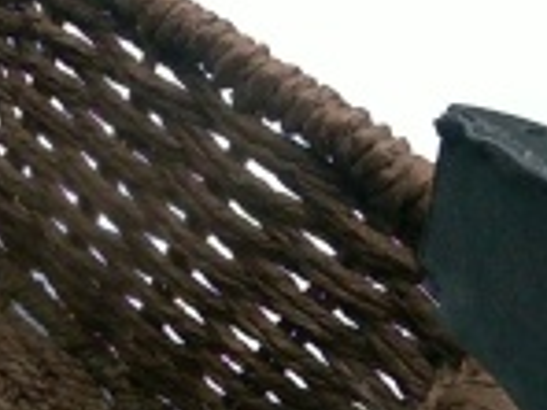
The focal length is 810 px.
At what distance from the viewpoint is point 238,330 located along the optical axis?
0.175m

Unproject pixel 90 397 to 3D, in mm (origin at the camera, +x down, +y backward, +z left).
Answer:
(53, -215, 50)

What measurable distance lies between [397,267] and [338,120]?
2.7cm

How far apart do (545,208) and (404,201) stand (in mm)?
42

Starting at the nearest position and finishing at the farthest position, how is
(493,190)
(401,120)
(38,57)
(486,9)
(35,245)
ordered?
(493,190) < (38,57) < (35,245) < (401,120) < (486,9)

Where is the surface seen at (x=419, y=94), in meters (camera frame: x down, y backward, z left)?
(-0.047, -0.363, -0.060)

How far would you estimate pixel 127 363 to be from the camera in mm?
211

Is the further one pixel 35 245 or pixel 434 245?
pixel 35 245

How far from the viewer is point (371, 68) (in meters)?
0.366

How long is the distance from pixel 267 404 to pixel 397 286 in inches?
1.97

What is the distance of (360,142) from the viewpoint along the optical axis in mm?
138

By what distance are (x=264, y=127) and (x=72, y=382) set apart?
10.6cm

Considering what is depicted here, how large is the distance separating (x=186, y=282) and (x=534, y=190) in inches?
3.78

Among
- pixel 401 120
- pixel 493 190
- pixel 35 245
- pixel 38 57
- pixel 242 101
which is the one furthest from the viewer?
pixel 401 120

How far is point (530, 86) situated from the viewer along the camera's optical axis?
0.391 m

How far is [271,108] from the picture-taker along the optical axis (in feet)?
0.479

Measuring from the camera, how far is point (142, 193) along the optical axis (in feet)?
0.579

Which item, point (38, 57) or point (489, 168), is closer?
point (489, 168)

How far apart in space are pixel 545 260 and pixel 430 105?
271mm

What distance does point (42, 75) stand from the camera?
7.24 inches

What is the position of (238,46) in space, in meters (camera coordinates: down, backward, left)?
(-0.029, -0.148, 0.007)

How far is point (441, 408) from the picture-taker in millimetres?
99

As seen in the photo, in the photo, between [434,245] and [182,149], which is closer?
[434,245]
